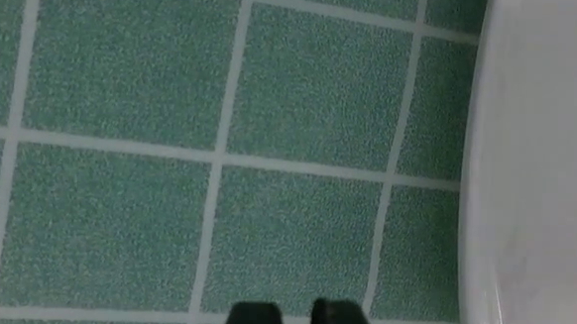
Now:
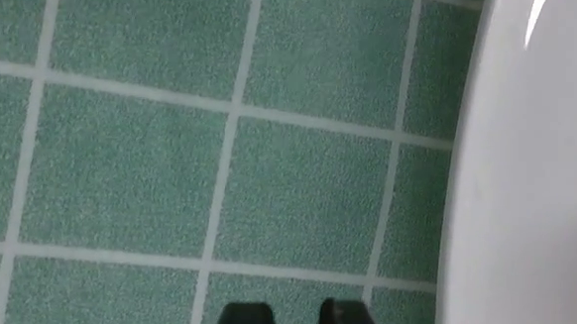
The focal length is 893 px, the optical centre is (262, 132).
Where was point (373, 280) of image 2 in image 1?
[392, 178]
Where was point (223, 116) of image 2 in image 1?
[236, 2]
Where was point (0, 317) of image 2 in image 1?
[2, 206]
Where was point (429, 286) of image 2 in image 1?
[451, 186]
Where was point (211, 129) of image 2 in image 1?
[223, 15]
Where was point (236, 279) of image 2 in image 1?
[250, 173]
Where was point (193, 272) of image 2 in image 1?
[206, 165]
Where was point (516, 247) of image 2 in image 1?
[541, 146]
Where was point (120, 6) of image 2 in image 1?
out of view
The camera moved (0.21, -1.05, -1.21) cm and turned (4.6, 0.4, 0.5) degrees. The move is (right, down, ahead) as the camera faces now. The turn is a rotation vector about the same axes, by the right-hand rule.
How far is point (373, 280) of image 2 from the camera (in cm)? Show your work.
In image 1: (392, 178)
Lens distortion: small
Without the rotation = (392, 178) rotated by (-4.6, -0.4, -0.5) degrees = (387, 249)
Shift in y = 249 - 280 = -31 px
Pixels from centre = 249 - 132 = 117 px
Depth = (focal length * move down - pixels from centre * move ahead) / shift = (893 * (-1.05) - 117 * (-1.21)) / (-31) = (-937.65 - (-141.57)) / (-31) = -796.08 / (-31) = 25.7 cm
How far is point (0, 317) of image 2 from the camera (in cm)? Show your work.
In image 1: (2, 206)
Lens distortion: small
Without the rotation = (2, 206) rotated by (-4.6, -0.4, -0.5) degrees = (-6, 281)
Shift in y = 281 - 317 = -36 px
Pixels from centre = 281 - 132 = 149 px
Depth = (focal length * move down - pixels from centre * move ahead) / shift = (893 * (-1.05) - 149 * (-1.21)) / (-36) = (-937.65 - (-180.29)) / (-36) = -757.36 / (-36) = 21.0 cm
